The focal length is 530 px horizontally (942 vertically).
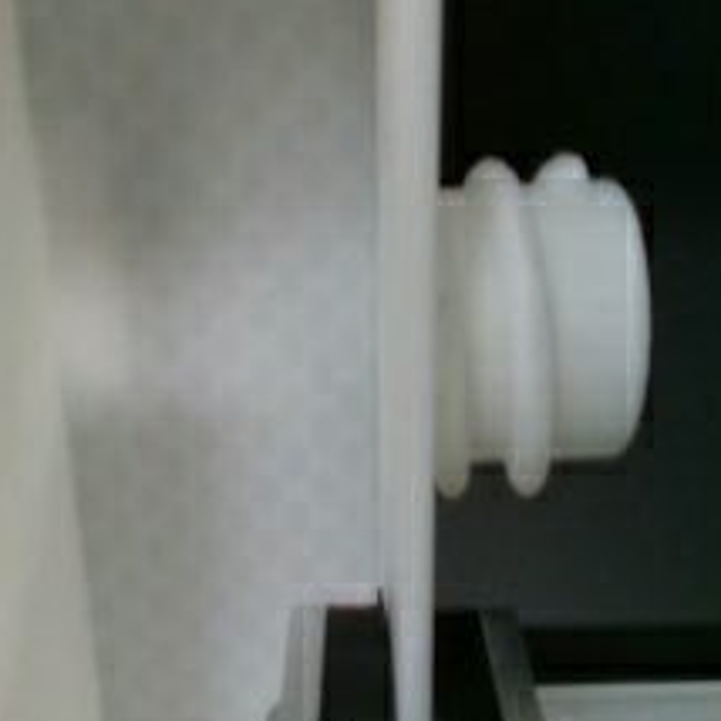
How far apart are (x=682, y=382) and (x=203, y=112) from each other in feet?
0.32

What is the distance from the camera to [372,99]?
0.323 feet

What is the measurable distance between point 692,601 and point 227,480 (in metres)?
0.10

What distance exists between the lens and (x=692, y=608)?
113 mm

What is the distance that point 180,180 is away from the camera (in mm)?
101

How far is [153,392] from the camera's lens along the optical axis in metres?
0.11

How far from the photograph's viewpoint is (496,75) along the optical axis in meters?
0.09

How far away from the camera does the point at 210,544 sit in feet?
0.38

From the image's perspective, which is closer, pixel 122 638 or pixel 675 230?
pixel 675 230

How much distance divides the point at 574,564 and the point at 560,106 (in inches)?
2.07

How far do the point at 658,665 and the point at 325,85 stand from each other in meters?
0.10

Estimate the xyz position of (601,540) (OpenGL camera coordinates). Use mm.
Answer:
(50, -21, -110)

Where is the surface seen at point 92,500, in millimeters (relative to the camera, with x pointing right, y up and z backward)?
(-56, -17, -113)

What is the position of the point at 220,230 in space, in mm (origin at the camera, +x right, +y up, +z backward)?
(-27, 14, -102)

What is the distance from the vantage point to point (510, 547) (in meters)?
0.11

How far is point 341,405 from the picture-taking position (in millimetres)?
110

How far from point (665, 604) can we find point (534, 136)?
64mm

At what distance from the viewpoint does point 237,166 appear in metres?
0.10

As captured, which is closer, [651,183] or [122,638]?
[651,183]
